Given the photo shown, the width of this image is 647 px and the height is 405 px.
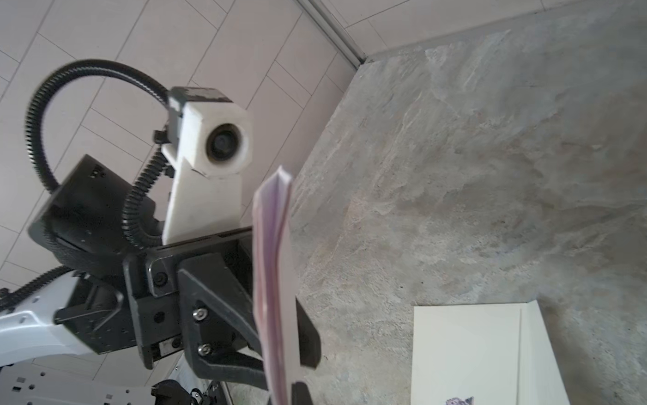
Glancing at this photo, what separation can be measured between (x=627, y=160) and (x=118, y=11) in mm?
769

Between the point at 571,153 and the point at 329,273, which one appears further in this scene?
the point at 329,273

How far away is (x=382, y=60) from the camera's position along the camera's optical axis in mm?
721

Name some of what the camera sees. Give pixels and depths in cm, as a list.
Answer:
- off-white cream paper envelope (465, 359): 32.3 cm
- sheet (274, 286): 8.6 cm

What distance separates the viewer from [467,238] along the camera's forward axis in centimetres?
38.7

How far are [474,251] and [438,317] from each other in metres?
0.081

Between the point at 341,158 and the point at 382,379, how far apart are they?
39.9cm

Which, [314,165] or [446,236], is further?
[314,165]

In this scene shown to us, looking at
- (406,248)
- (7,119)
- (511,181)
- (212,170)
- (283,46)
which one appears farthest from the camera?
(283,46)

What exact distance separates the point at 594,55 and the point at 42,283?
0.605 m

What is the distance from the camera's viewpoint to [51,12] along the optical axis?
0.519 meters

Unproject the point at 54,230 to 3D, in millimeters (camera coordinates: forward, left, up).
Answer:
(188, 183, -18)

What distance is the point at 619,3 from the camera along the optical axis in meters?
0.409

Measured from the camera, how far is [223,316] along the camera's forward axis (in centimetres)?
13.9

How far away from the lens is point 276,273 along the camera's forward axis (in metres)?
0.086

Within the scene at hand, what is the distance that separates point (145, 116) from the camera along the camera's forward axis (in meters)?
0.622

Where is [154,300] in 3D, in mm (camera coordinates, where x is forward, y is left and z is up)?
(161, 96, -51)

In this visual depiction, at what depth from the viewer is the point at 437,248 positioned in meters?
0.406
